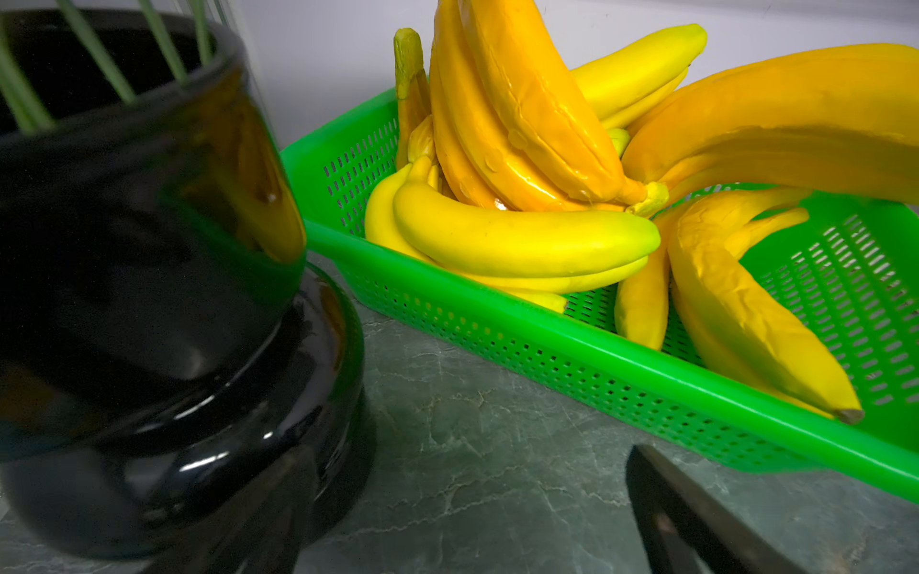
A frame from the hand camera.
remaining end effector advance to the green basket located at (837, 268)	5.5 in
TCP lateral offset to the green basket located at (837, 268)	10.1 in to the right
